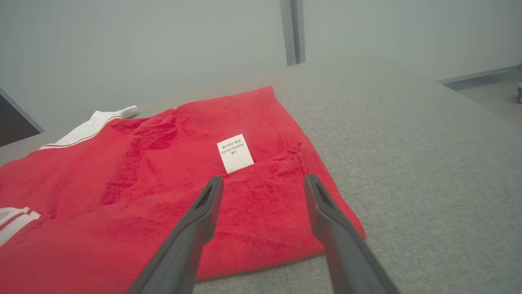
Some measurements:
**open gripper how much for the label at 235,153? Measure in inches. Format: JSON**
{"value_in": 1.0}

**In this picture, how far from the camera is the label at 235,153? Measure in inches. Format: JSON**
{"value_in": 6.9}

